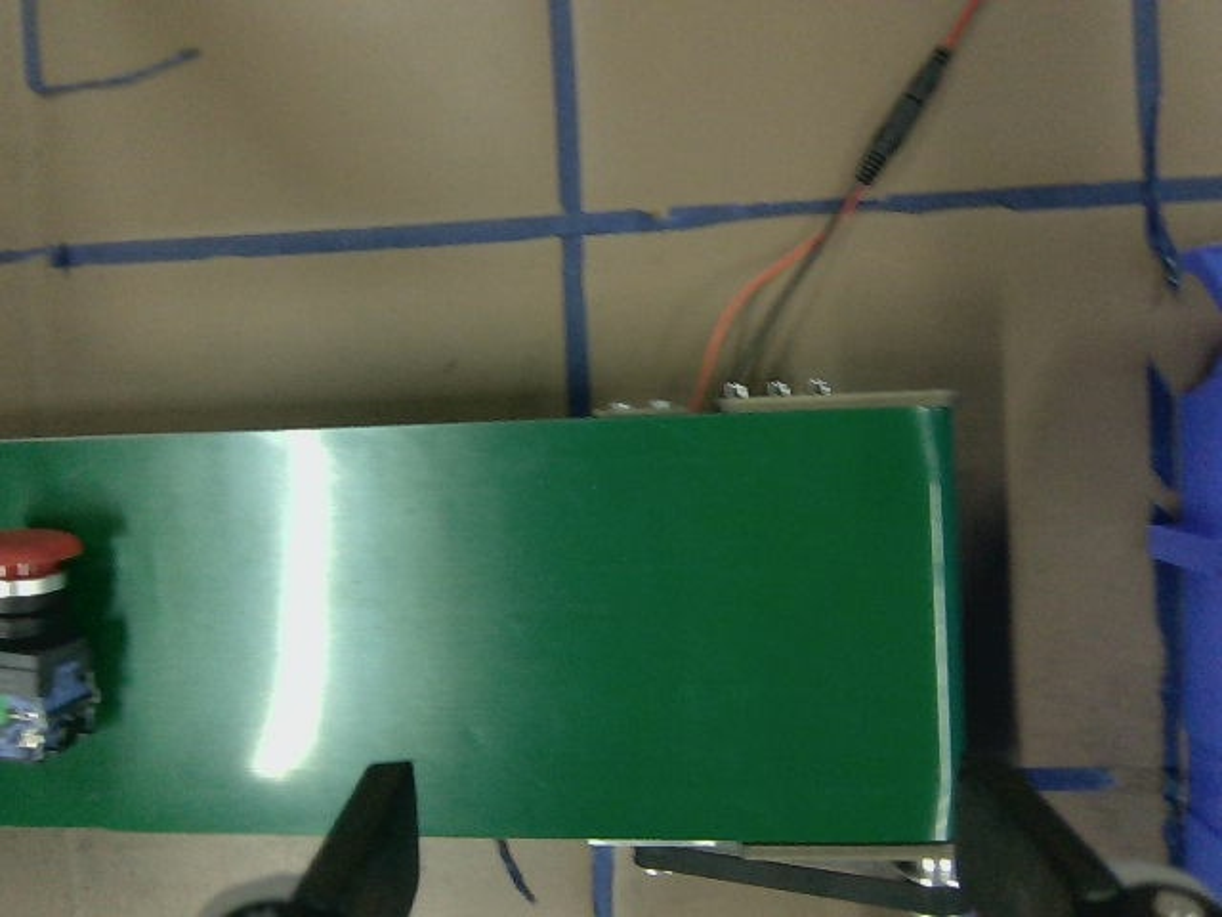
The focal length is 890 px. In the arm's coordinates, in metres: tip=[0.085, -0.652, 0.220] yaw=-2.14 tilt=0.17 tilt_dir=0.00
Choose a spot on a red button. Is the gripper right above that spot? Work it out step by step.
Red button: pixel (31, 553)
Going straight down, the gripper lands at: (691, 634)
Gap right in the image ~ -0.234 m
Gap up in the image ~ 0.033 m
Image right, in the arm's axes = (cos(yaw), sin(yaw)) = (cos(-2.14), sin(-2.14)) = (-0.539, -0.842)
Image up, in the arm's axes = (-sin(yaw), cos(yaw)) = (0.842, -0.539)
Move = gap right * image right + gap up * image up = -0.234 * (-0.539, -0.842) + 0.033 * (0.842, -0.539) = (0.154, 0.179) m
Goal = tip + move = (0.085, -0.652) + (0.154, 0.179) = (0.239, -0.473) m
Length of the move = sqrt(0.154**2 + 0.179**2) = 0.236 m
Lined up (within 0.02 m)? 0.236 >= 0.02, so no
